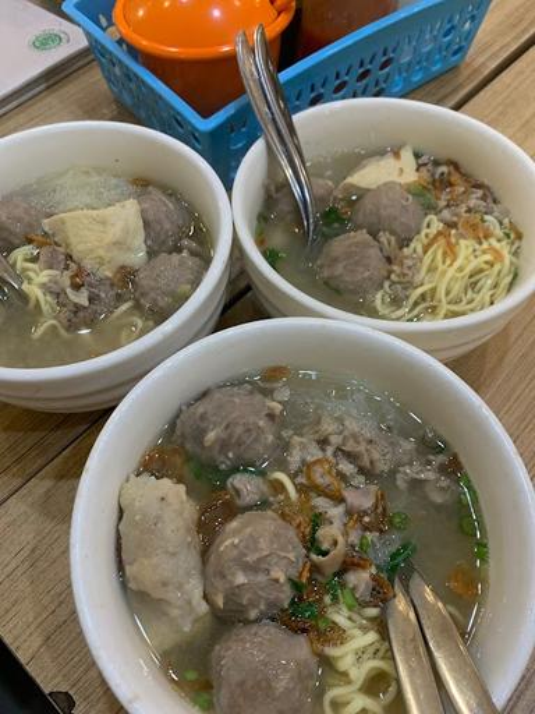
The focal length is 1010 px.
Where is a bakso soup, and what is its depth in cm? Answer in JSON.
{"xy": [396, 239], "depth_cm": 52.2}
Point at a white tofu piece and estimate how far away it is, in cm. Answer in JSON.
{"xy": [162, 547], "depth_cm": 41.3}
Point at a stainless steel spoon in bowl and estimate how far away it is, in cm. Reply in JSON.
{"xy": [277, 123], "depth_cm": 51.1}
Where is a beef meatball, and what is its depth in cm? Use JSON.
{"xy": [230, 427], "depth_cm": 43.9}
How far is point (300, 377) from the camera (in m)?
0.466
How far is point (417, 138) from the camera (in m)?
0.558
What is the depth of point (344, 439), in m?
0.447
